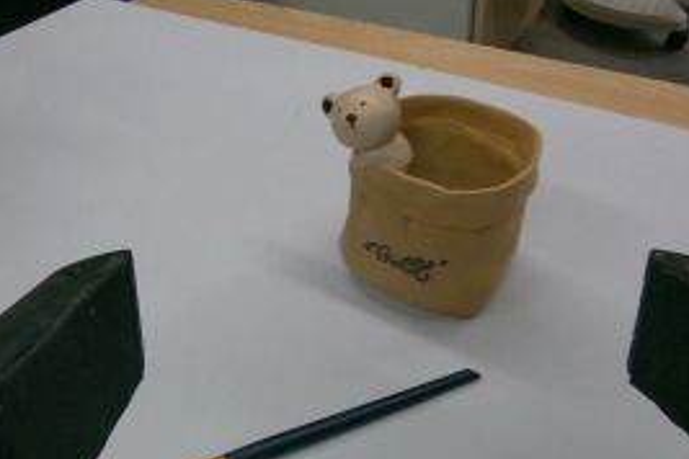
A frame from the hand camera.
How wide is the tan bag-shaped cup where the fingers would close on it?
approximately 0.072 m

How far from the camera would you say the dark-handled brush is?
approximately 0.217 m

The tan bag-shaped cup located at (442, 217) to the dark-handled brush located at (287, 447), how far?
approximately 0.107 m

